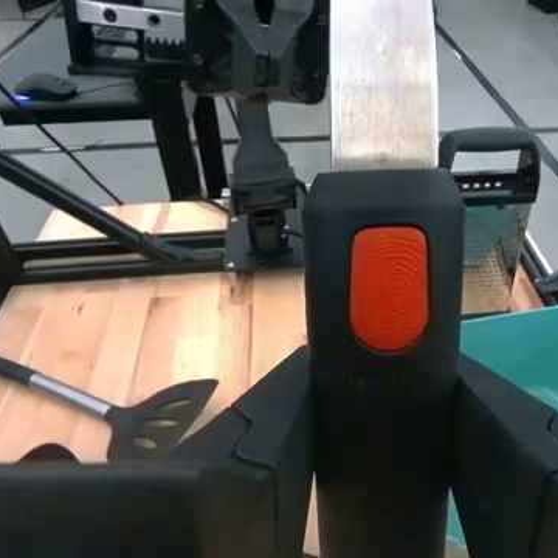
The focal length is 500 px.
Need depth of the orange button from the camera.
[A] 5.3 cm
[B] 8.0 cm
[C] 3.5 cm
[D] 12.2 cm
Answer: B
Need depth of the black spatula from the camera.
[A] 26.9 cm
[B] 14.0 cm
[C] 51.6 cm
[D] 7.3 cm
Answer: C
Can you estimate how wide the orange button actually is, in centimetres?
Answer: 1.2 cm.
